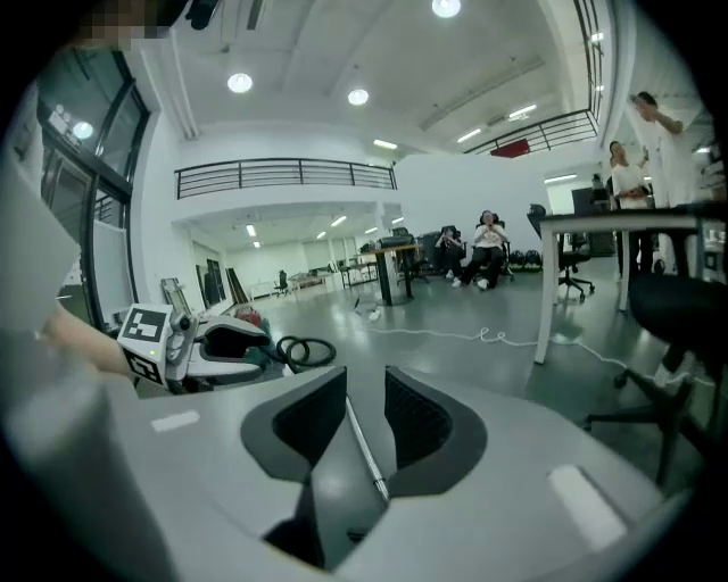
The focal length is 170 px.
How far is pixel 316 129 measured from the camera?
389.6cm

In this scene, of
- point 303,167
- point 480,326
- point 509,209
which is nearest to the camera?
point 480,326

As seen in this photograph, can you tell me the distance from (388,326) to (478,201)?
136.34 inches

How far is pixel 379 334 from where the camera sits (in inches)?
55.92

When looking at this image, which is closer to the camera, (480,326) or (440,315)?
(480,326)

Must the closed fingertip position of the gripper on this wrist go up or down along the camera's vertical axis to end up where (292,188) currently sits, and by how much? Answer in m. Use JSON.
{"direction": "up", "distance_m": 2.351}

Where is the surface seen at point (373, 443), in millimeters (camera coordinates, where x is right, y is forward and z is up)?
(34, 499, -586)

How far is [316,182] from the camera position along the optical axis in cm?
402.4

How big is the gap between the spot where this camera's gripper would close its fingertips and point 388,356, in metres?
1.07

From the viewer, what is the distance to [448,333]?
1196 millimetres

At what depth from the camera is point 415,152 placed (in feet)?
19.62

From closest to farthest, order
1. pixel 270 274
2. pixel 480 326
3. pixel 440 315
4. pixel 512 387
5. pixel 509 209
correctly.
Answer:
1. pixel 512 387
2. pixel 480 326
3. pixel 440 315
4. pixel 509 209
5. pixel 270 274

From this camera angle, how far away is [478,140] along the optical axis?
5.44 meters

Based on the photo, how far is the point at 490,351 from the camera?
0.85 meters

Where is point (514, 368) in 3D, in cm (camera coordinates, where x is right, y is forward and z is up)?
(76.4, 65.8, -42.8)

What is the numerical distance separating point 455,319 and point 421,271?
283.7 cm

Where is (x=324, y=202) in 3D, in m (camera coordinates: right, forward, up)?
(-1.006, 4.065, 2.083)

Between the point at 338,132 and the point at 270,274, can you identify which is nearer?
the point at 338,132

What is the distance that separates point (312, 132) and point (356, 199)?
2507 mm

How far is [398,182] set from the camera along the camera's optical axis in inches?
189.76

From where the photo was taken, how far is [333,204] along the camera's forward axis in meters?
4.30

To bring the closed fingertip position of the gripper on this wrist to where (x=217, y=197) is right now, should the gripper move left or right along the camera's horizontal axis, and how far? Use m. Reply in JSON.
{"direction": "left", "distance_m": 3.157}

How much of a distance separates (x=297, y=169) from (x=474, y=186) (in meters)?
4.21

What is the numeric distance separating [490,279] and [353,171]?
454.1 centimetres

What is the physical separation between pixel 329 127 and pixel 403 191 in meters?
2.98

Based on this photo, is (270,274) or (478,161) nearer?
(478,161)

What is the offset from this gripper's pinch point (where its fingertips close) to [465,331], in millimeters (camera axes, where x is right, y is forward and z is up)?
(771, 1059, -298)
